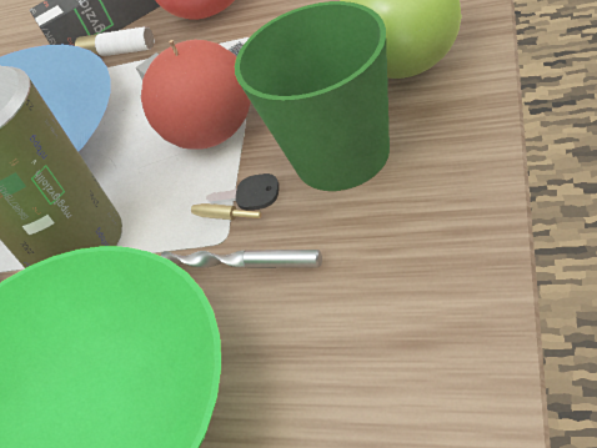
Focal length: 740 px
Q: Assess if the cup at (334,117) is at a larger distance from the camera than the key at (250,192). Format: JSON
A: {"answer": false}
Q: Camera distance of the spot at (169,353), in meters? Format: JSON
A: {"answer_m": 0.372}
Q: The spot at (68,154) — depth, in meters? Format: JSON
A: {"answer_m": 0.398}
